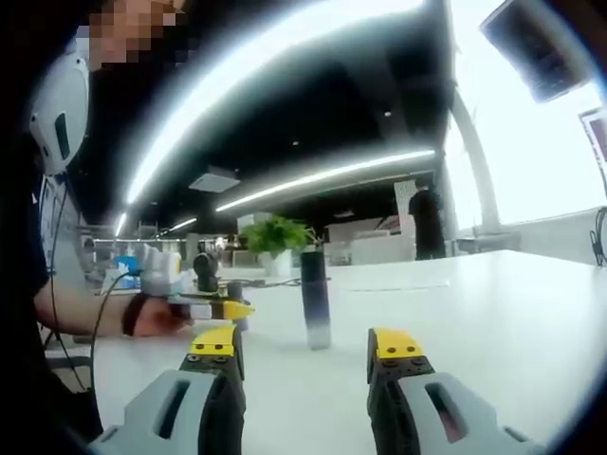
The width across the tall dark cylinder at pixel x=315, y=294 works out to 2.8 centimetres.
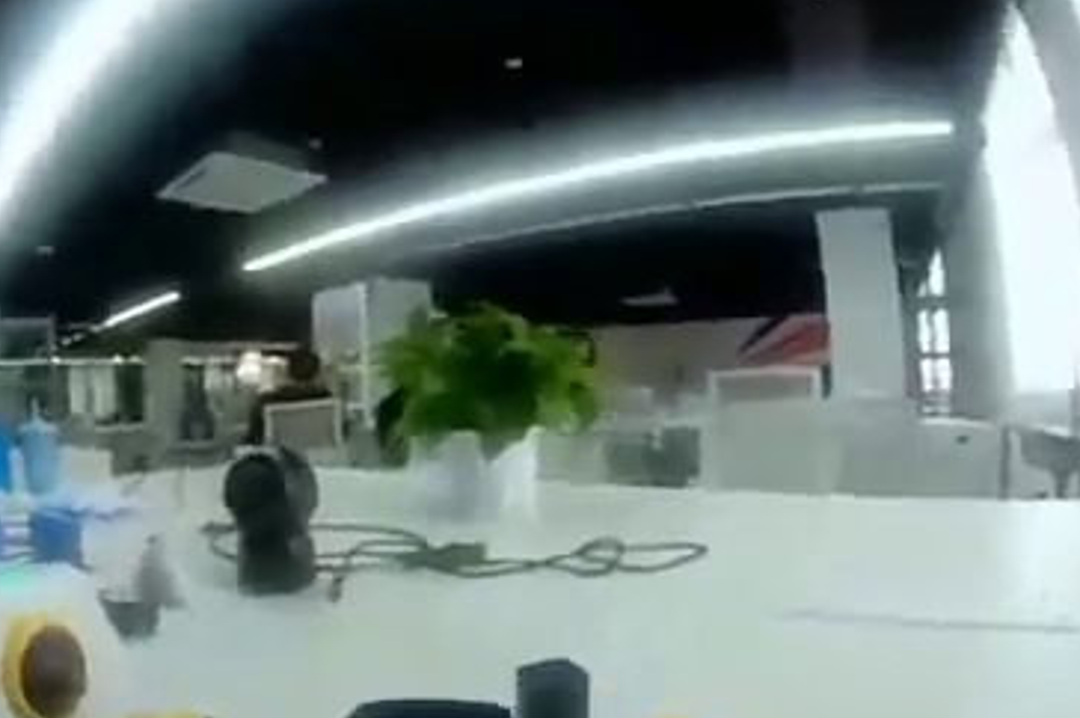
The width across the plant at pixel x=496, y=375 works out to 27.4 centimetres.
